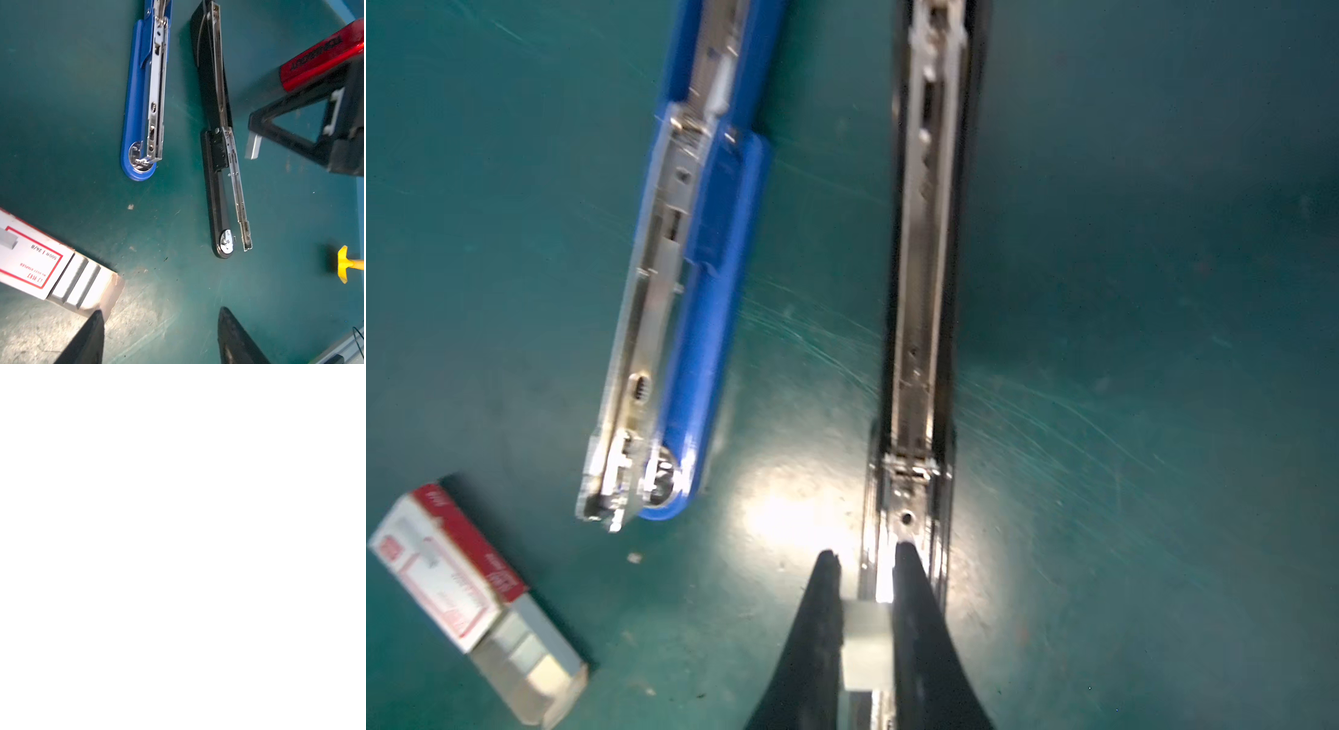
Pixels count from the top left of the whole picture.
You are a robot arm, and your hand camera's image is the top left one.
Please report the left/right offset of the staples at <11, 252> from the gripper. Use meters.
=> Looks like 0.102 m to the left.
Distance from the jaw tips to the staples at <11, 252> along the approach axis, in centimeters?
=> Approximately 5.1 cm.
